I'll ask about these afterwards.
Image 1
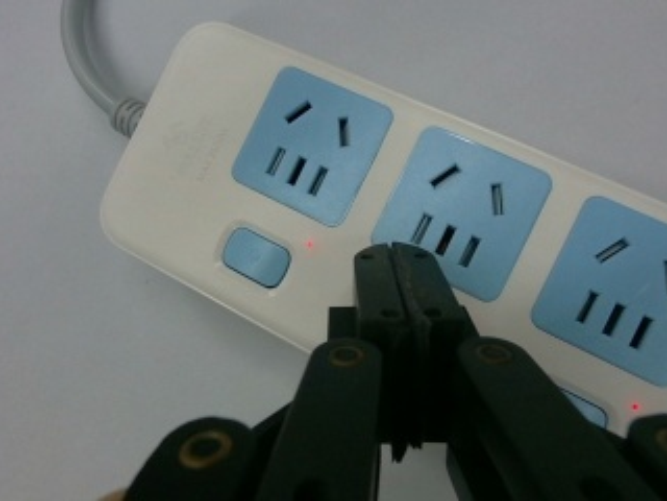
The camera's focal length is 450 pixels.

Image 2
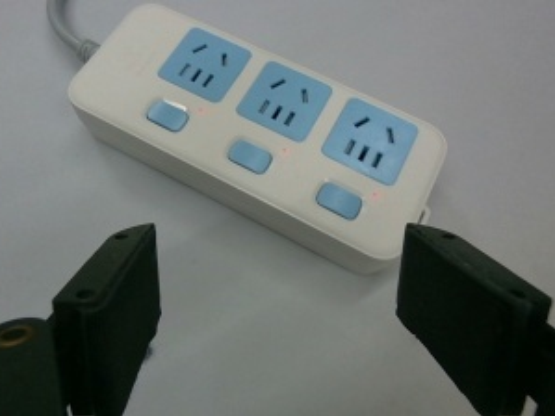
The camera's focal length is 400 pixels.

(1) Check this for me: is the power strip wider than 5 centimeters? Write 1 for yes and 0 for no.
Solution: 1
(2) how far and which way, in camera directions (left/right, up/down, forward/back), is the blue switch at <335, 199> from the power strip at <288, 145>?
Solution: Right 1.8 centimeters / down 2.4 centimeters / back 0.8 centimeters.
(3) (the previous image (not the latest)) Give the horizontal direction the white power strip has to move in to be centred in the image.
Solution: Right.
